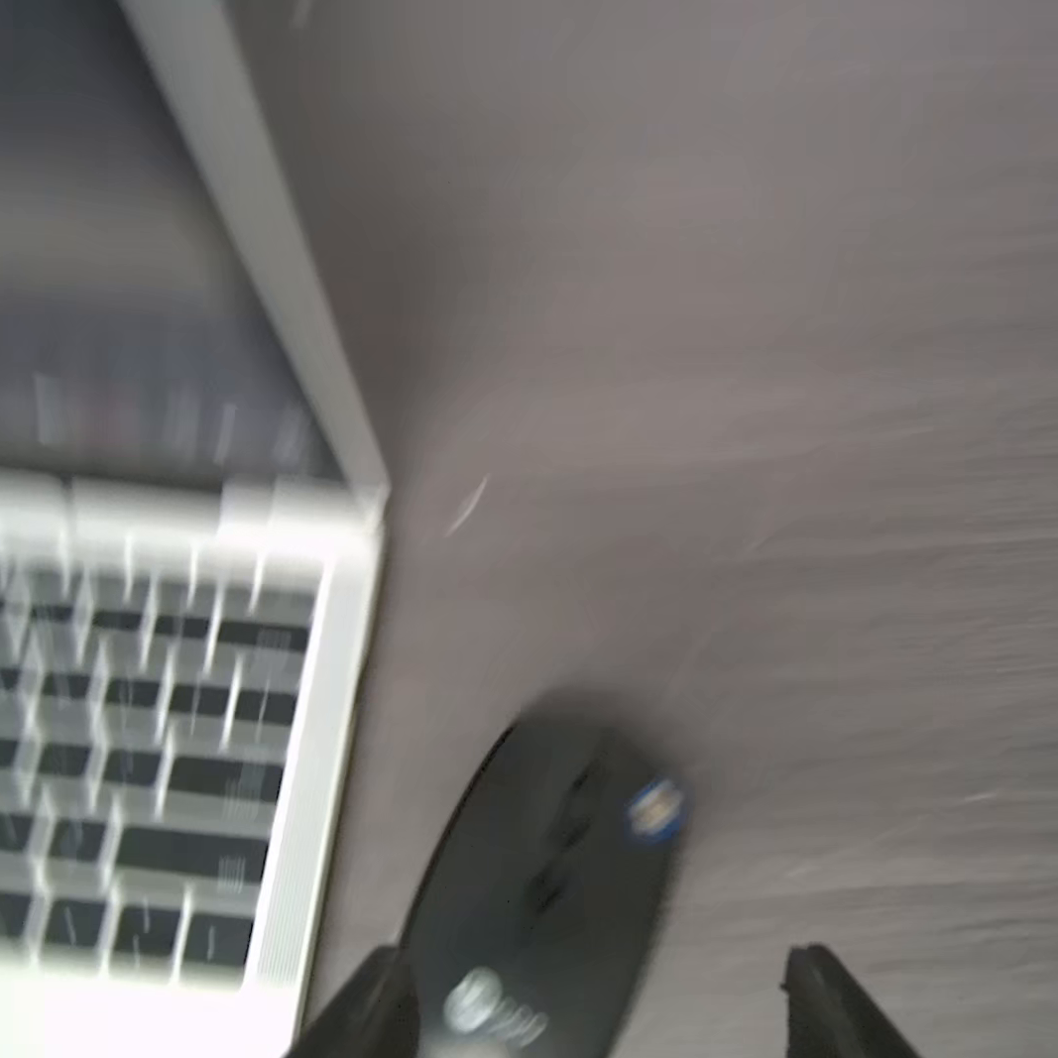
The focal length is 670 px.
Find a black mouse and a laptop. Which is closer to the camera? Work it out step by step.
Black mouse: at (531, 924), depth ~ 16.2 cm
Laptop: at (43, 470), depth ~ 20.2 cm
Compare the depths: 16.2 < 20.2
Closer: black mouse
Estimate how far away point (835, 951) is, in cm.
18.2
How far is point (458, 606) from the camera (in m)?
0.203
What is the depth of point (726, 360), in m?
0.228
